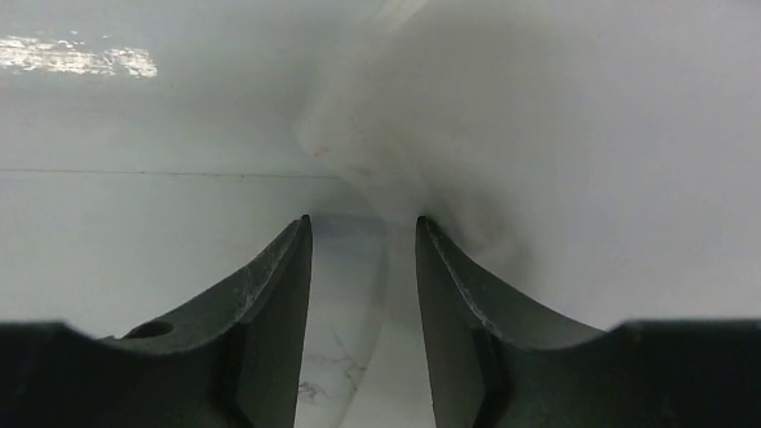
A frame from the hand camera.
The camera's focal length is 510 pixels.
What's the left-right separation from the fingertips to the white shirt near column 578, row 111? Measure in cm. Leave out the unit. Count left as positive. -6.9
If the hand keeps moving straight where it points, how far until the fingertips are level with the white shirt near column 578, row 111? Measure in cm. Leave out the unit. 3.6
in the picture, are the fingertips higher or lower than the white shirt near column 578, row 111 lower
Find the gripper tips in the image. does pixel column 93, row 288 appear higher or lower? lower
